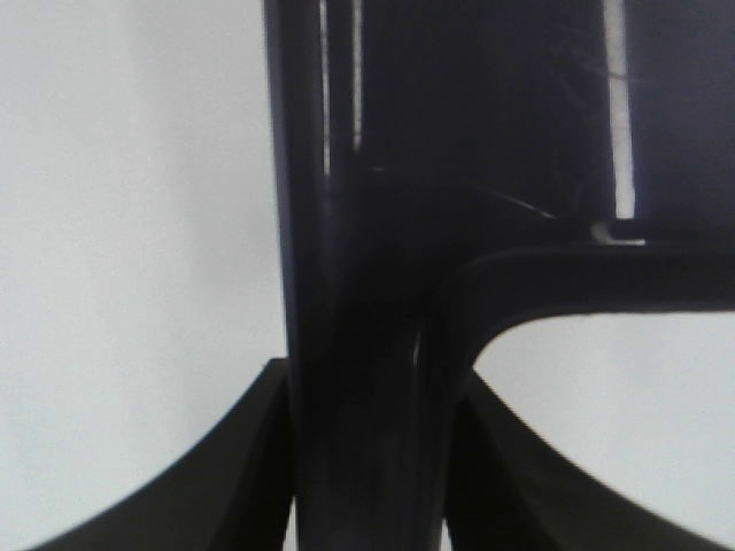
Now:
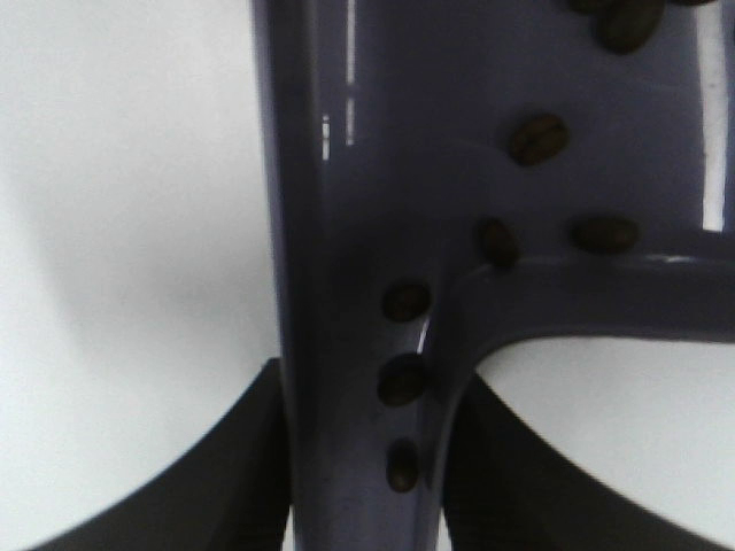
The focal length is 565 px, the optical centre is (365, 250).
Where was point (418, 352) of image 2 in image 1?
[413, 367]
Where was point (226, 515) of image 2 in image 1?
on the gripper
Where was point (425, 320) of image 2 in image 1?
[419, 346]
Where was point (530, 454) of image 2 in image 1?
on the gripper
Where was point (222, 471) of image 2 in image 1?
on the gripper
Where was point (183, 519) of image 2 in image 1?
on the gripper
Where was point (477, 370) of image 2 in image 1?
on the gripper
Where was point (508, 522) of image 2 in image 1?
on the gripper
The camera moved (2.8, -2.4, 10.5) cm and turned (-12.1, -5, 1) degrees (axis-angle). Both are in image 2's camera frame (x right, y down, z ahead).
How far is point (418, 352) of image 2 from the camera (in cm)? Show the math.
In image 1: (413, 367)
Lens distortion: small
With the camera's turn undone = (413, 367) rotated by (12.1, 5, -1) degrees = (463, 245)
Parallax in y = 245 - 352 = -107 px
Pixels from centre = 245 - 250 = -5 px
Depth = (focal length * move down - pixels from centre * move ahead) / parallax = (565 * (-2.4) - (-5) * 10.5) / (-107) = (-1356 - (-52.5)) / (-107) = -1303.5 / (-107) = 12.2 cm
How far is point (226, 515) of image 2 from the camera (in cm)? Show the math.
In image 1: it moves with the camera, so can't triangulate
Depth ≈ 6.6 cm
